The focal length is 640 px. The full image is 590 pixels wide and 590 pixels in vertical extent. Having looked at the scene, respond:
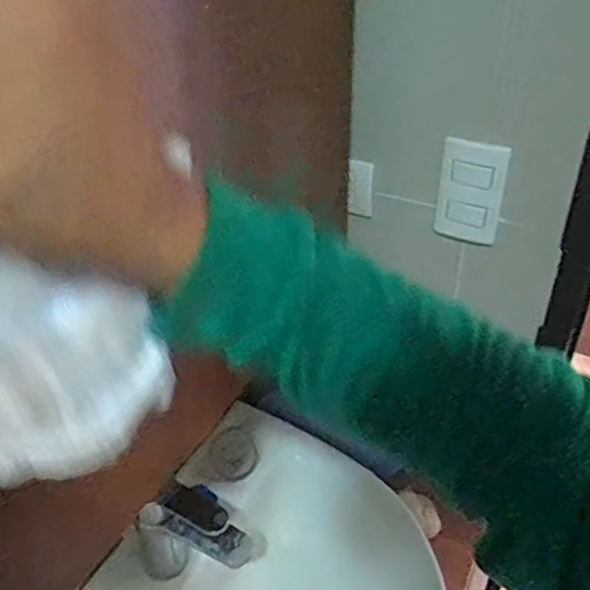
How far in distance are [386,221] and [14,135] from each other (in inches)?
23.74

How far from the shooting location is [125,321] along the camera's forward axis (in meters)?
0.28

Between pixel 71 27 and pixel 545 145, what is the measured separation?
21.74 inches

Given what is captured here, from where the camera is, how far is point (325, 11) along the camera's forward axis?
2.168 feet

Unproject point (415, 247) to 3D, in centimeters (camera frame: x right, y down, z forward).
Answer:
(14.4, -5.8, 76.4)

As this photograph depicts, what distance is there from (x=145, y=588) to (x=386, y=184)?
0.56m

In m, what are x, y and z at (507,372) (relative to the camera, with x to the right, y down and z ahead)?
(0.108, 0.039, 0.324)

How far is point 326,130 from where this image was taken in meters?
0.74

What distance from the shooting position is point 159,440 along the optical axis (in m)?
0.87

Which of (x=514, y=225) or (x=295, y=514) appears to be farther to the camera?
(x=295, y=514)

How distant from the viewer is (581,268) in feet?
2.19

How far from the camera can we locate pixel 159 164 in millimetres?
230

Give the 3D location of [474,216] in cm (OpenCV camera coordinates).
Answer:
(19.6, -8.6, 69.4)

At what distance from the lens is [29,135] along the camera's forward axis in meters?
0.20

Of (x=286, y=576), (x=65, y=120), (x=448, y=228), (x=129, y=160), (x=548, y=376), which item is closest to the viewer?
(x=65, y=120)

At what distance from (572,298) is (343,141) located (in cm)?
31.0

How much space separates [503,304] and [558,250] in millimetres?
98

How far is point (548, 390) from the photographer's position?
318mm

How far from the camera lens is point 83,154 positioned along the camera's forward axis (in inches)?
8.19

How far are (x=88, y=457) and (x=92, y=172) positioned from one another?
11.7cm

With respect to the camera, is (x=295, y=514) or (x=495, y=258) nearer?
(x=495, y=258)

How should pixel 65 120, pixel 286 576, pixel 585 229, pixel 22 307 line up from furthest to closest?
1. pixel 286 576
2. pixel 585 229
3. pixel 22 307
4. pixel 65 120
